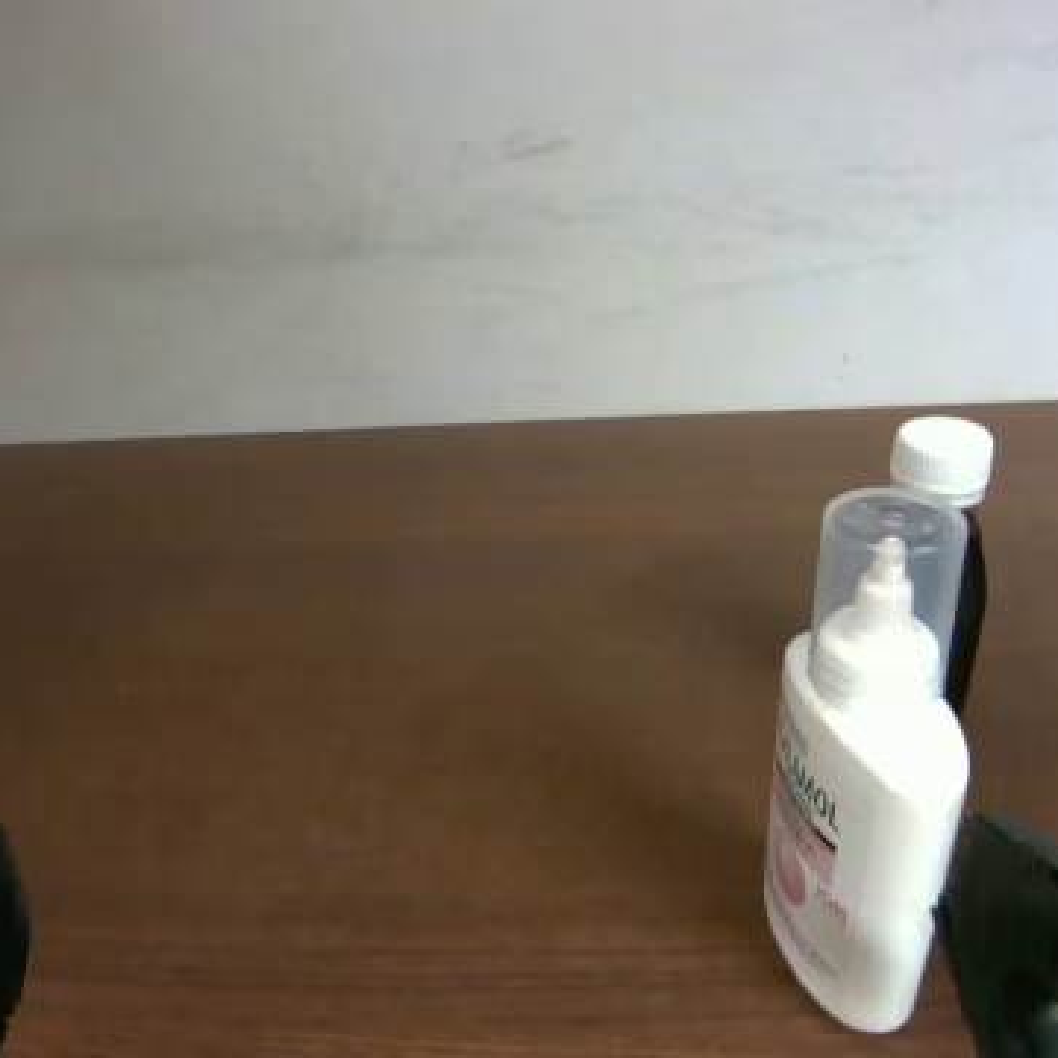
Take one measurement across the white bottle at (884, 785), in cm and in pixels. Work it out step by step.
Real size: about 4.6 cm
Edge pixels: (776, 775), (961, 792)
Size in pixels = sqrt((961 - 776)^2 + (792 - 775)^2) = 186 px
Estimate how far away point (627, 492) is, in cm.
53.5
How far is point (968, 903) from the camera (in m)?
0.09
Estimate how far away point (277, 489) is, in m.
0.58
